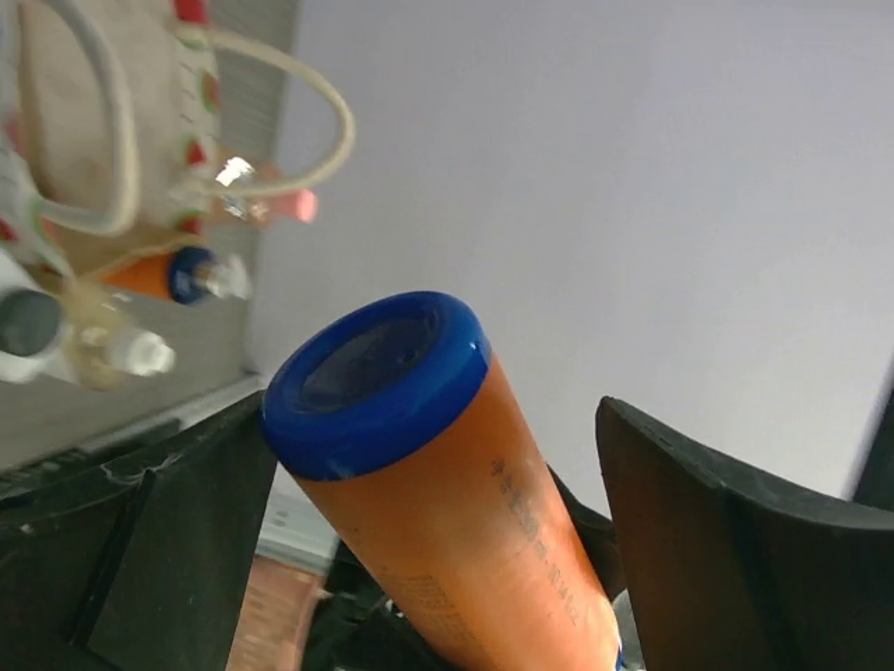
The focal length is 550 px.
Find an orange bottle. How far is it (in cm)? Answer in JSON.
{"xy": [396, 422], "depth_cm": 9.9}
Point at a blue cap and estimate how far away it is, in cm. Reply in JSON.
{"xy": [429, 341], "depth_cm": 11.2}
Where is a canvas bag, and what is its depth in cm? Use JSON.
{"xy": [162, 41], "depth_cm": 40.0}
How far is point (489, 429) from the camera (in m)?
0.11
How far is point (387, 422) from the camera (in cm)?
9.9
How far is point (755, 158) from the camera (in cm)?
72.8
